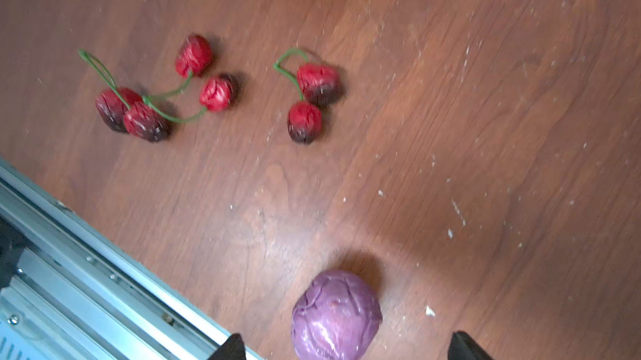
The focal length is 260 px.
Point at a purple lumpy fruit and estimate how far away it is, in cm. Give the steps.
Location: (337, 316)
Opposite edges: (300, 297), (367, 347)
Apparent span = √((367 - 300)² + (347 - 297)²) = 84 px
Actual span ≈ 5.0 cm
Depth = focal length × actual span / apparent span = 260 × 5.0 / 84 = 15.5 cm
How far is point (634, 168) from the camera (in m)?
0.17
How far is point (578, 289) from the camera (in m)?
0.17
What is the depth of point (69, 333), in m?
0.25
